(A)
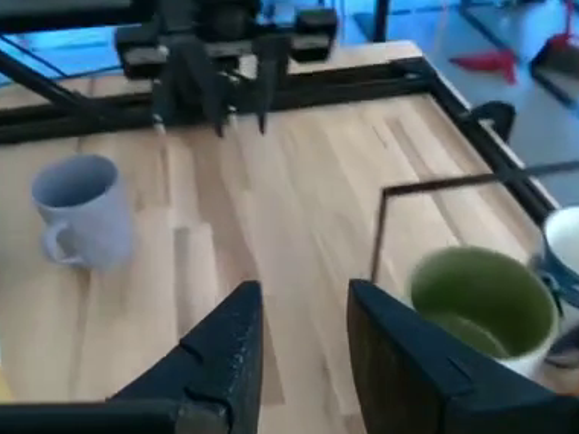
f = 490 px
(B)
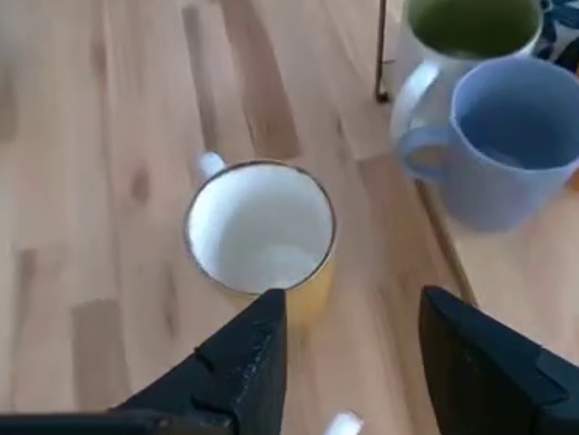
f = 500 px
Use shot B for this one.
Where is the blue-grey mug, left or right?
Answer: right
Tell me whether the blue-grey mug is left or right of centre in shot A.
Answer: left
